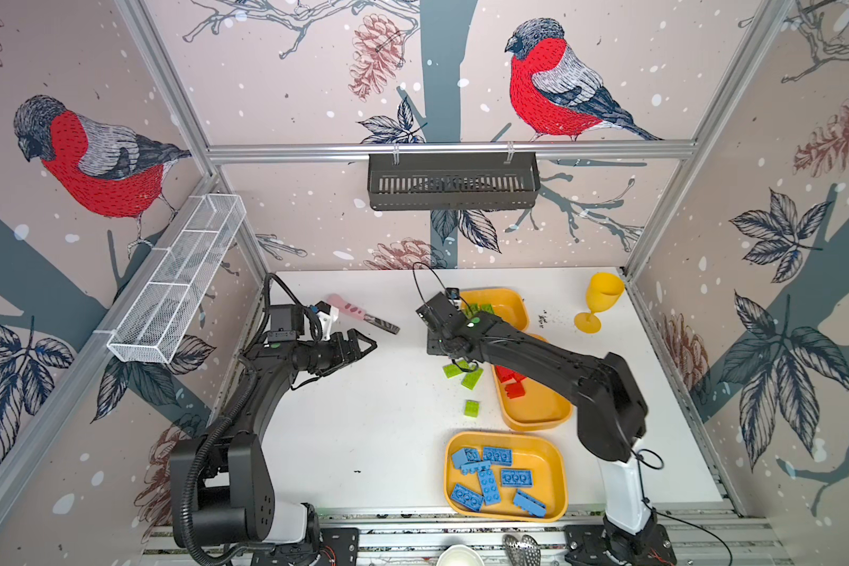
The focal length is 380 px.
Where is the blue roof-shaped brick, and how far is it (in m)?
(461, 456), 0.831 m
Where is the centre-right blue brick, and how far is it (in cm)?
(512, 477), 81.3 cm
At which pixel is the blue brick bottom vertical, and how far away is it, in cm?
(472, 467), 82.3 cm
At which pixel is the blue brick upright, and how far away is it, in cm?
(490, 493), 79.9 cm
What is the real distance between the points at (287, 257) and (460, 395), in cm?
71.8
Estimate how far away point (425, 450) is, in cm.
87.9
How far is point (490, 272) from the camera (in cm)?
126.2
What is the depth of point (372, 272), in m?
1.289
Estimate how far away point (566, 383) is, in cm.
54.3
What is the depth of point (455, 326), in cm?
71.4
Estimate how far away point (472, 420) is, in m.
0.921
